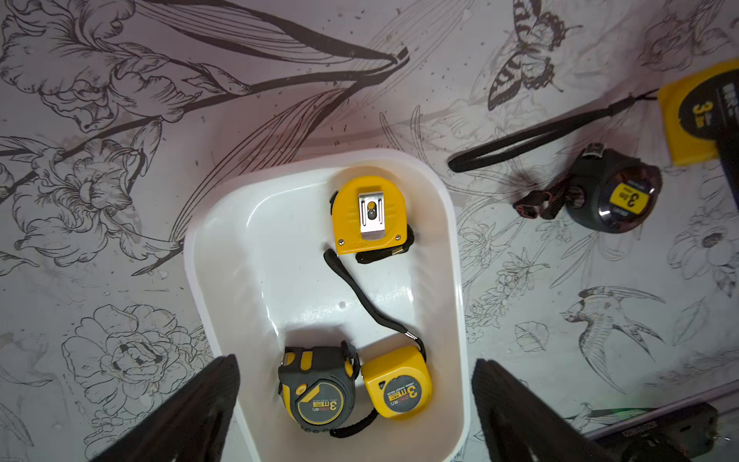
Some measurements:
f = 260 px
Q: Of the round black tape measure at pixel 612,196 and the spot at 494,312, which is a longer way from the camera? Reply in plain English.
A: Ranking the round black tape measure at pixel 612,196 and the spot at 494,312 by depth, the farther comes out as the spot at 494,312.
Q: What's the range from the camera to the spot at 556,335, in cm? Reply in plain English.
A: Measured from the camera, the spot at 556,335 is 27.7 cm away.
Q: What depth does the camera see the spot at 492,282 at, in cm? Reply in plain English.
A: The spot at 492,282 appears at a camera distance of 25.3 cm.
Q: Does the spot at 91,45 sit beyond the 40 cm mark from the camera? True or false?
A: false
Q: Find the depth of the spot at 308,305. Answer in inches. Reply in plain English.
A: From where the picture was taken, the spot at 308,305 is about 9.2 in away.
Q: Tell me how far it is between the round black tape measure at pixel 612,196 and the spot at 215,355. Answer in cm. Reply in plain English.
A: The spot at 215,355 lies at a distance from the round black tape measure at pixel 612,196 of about 31.0 cm.
